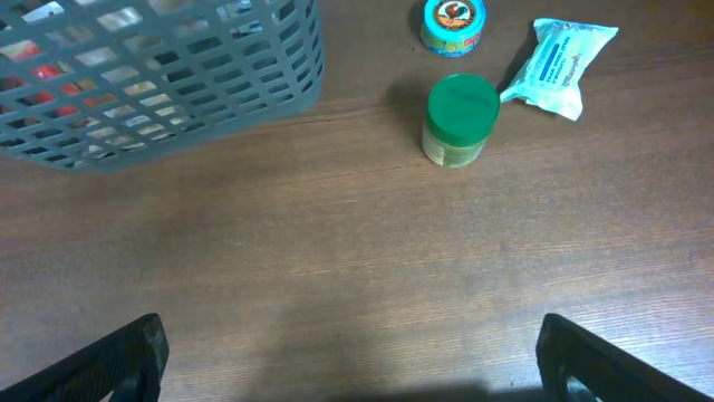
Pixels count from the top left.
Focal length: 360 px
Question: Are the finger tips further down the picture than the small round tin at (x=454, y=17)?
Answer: yes

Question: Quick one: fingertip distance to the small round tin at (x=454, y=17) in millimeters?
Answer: 431 millimetres

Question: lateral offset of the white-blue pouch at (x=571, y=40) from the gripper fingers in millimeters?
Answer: 238 millimetres to the right

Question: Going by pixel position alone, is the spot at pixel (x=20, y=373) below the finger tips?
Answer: yes

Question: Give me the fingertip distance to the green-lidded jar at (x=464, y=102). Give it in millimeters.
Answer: 292 millimetres

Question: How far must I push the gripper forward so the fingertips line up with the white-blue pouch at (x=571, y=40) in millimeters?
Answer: 364 millimetres

